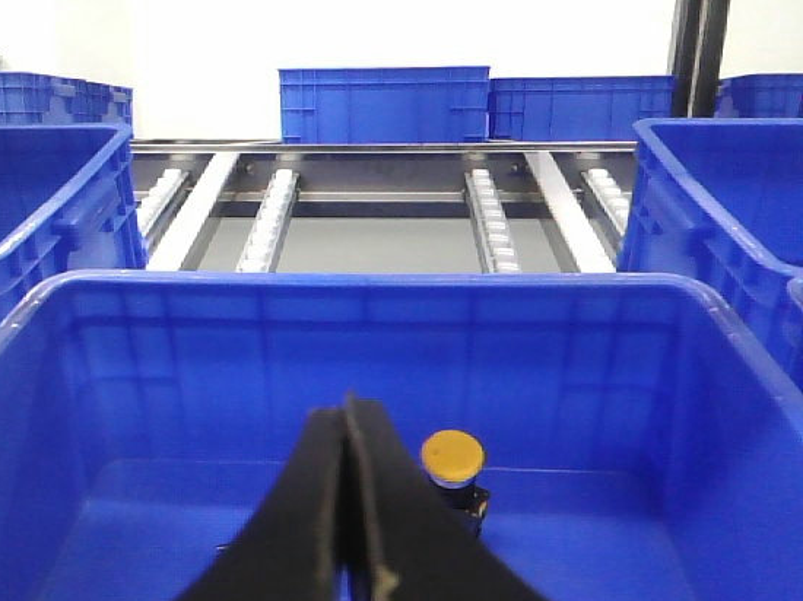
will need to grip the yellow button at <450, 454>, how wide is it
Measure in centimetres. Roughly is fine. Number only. 4
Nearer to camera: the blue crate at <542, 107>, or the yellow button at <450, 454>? yellow button
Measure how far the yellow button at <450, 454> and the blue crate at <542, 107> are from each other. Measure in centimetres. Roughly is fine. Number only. 149
